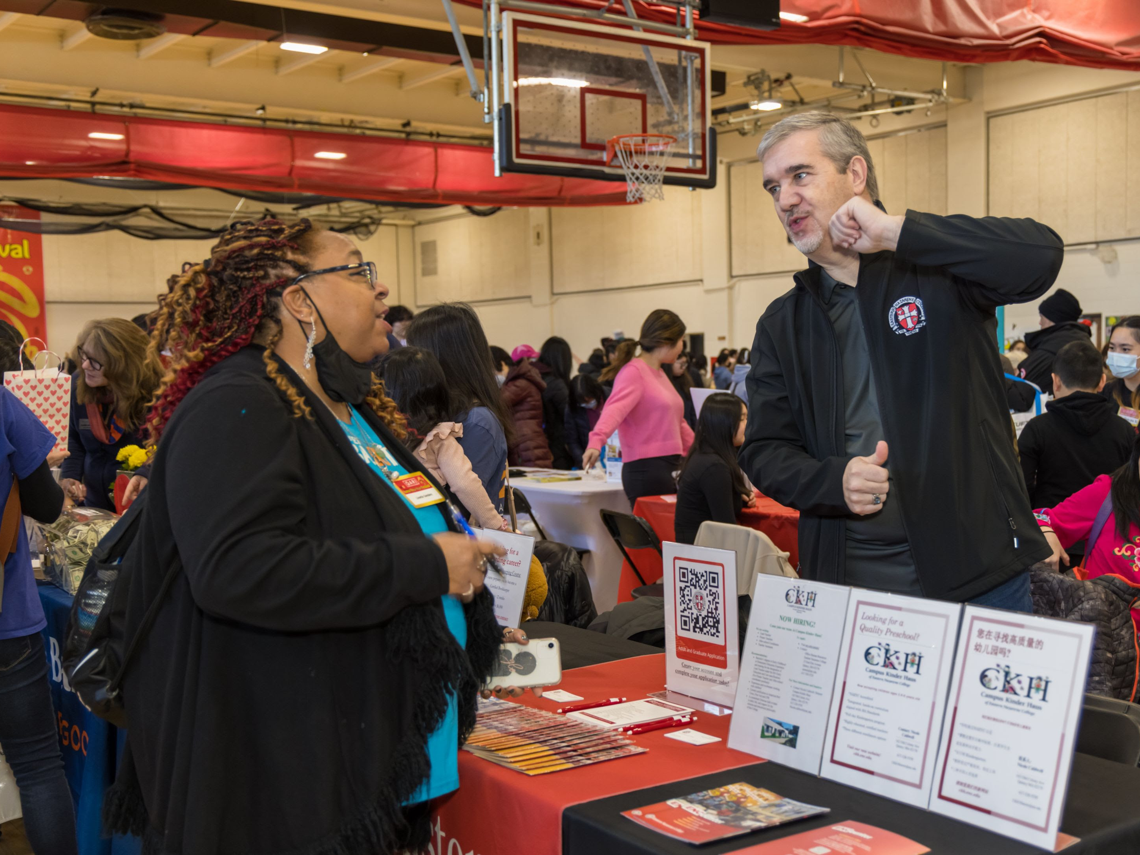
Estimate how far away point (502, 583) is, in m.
2.168
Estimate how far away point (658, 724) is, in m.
1.792
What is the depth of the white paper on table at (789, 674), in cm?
153.3
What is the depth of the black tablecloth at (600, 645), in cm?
241.2
